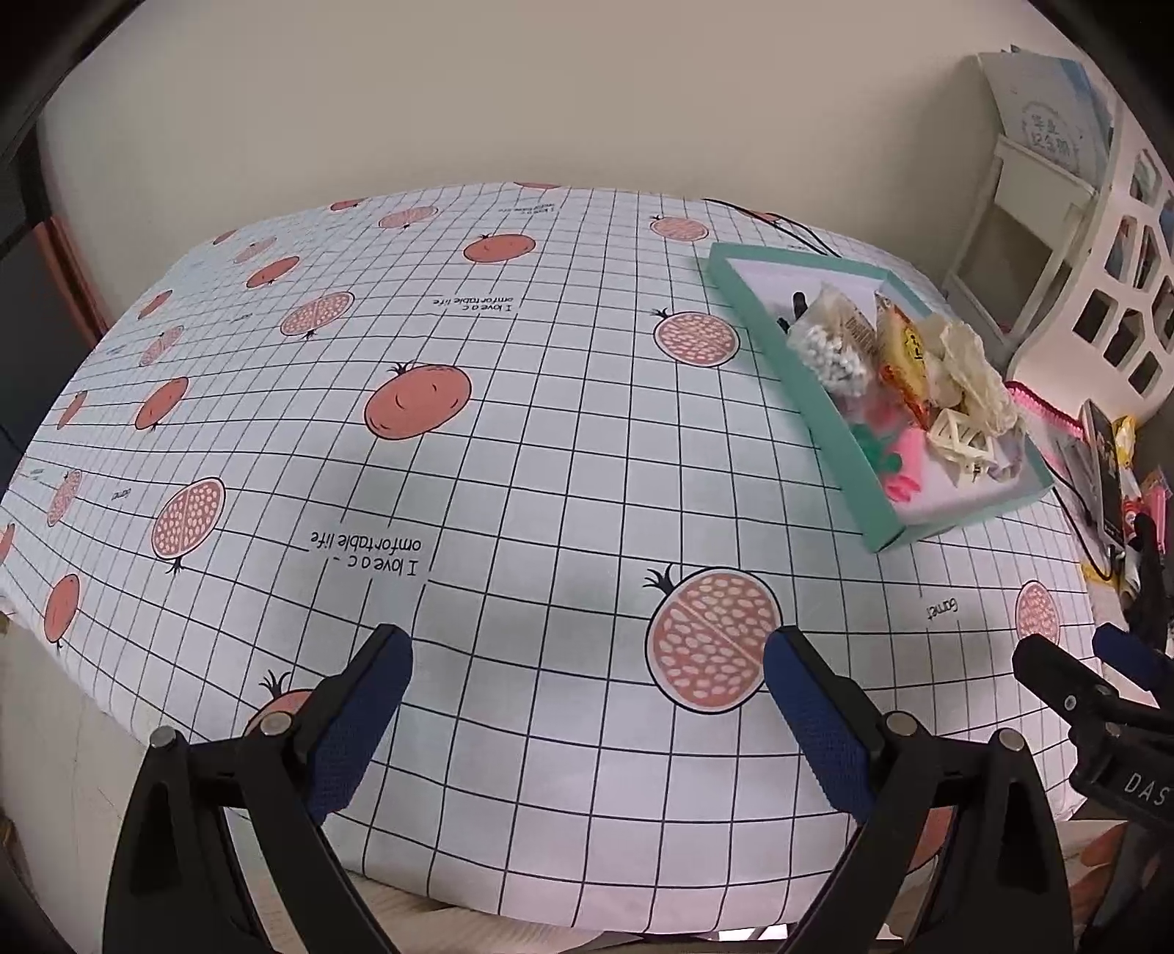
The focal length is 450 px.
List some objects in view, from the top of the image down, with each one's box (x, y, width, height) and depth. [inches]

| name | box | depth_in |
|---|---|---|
| teal box | [707, 243, 345, 309] | 7.9 |
| bag of white beads | [787, 283, 91, 115] | 8.7 |
| yellow snack packet | [876, 294, 55, 135] | 7.9 |
| pink plastic toy | [880, 426, 45, 77] | 8.5 |

